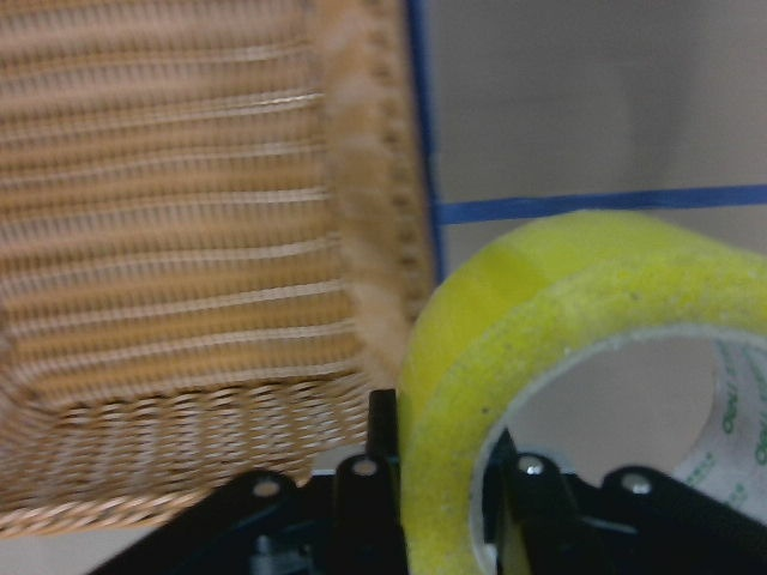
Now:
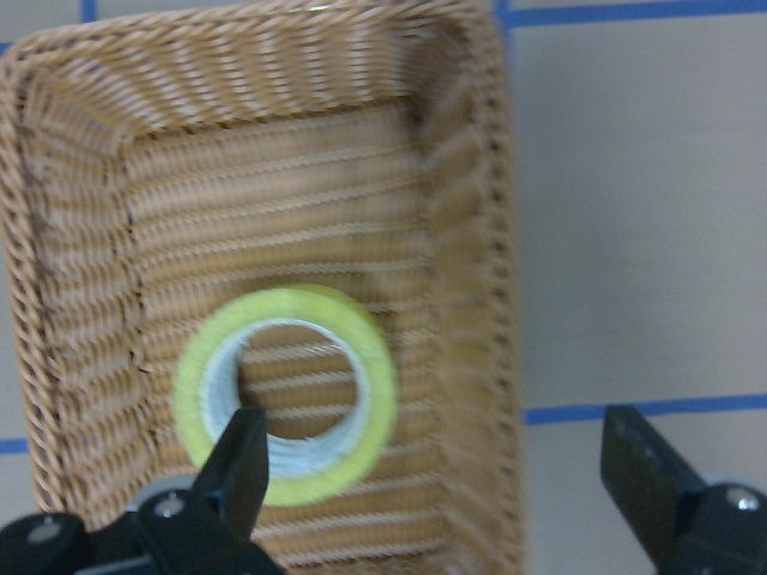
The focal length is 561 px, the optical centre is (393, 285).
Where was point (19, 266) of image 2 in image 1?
out of view
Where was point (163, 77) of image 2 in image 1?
out of view
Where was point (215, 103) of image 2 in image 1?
out of view
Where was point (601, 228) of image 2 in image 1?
out of view
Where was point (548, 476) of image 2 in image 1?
hidden
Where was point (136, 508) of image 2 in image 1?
on the gripper
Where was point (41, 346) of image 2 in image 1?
out of view
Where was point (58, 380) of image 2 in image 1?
out of view
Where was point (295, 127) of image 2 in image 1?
out of view
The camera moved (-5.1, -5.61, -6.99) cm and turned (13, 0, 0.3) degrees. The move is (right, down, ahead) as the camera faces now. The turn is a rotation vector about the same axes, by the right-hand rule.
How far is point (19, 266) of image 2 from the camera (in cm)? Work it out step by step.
In image 1: out of view, so can't triangulate
Depth ≈ 27.4 cm
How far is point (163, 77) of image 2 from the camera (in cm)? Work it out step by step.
In image 1: out of view, so can't triangulate
Depth ≈ 27.5 cm
